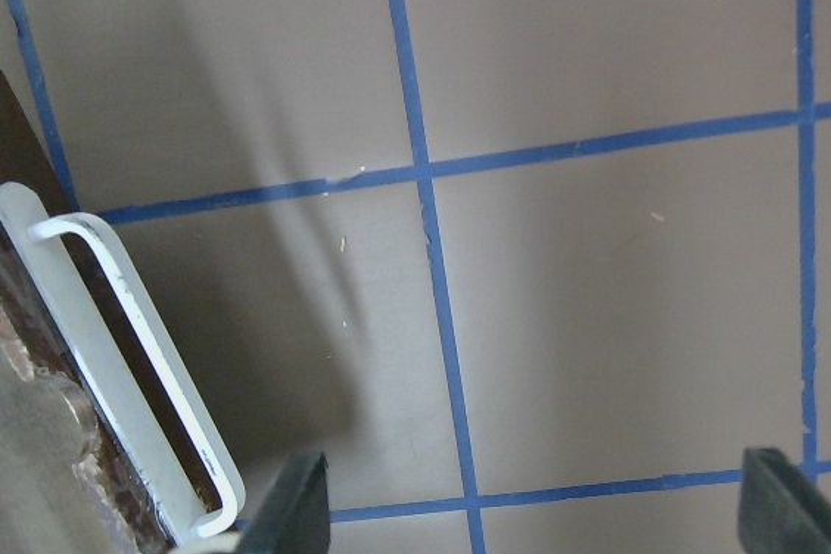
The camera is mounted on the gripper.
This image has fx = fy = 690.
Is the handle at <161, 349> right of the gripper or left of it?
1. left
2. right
1
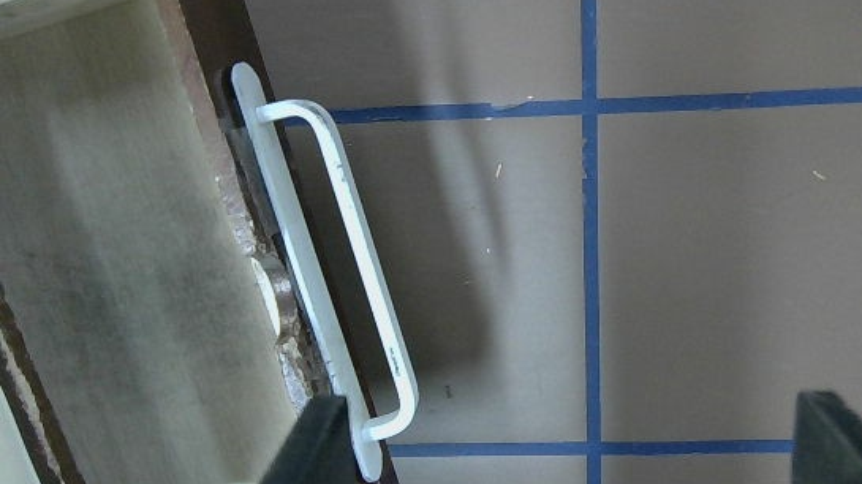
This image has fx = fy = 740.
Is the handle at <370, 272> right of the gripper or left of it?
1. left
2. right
1
